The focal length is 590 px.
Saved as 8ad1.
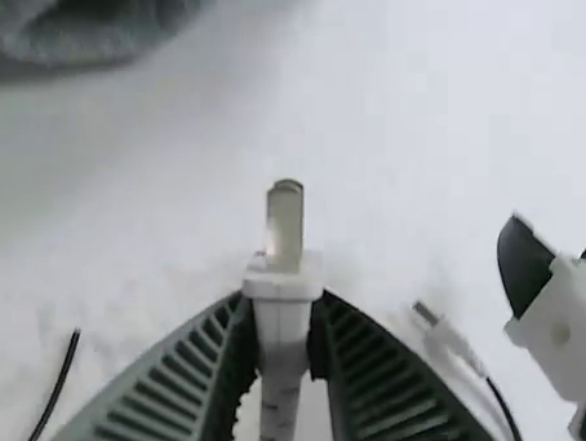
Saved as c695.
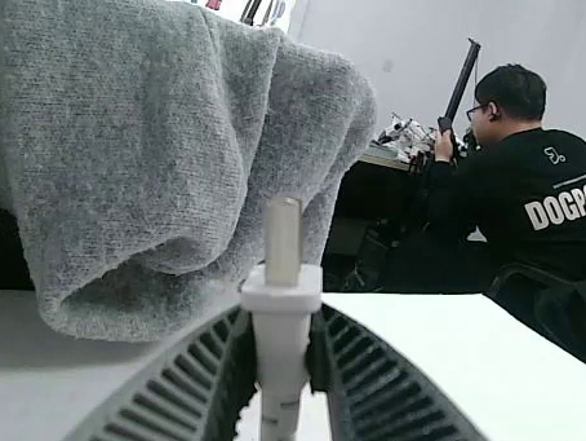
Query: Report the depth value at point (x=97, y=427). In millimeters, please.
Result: 91
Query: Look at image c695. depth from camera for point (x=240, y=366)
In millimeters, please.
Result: 117
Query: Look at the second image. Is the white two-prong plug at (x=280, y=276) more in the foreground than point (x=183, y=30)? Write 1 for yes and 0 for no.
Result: 1
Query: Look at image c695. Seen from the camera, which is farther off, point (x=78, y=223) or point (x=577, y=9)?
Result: point (x=577, y=9)
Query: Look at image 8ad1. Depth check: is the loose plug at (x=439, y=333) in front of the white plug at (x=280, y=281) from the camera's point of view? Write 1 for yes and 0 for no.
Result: 0
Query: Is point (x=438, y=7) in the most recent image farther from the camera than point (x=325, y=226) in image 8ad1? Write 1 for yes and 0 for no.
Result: 1
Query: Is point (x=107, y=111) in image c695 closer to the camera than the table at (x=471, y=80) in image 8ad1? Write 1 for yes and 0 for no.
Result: 1
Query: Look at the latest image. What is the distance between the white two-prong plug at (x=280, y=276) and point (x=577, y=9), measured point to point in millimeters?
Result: 2807
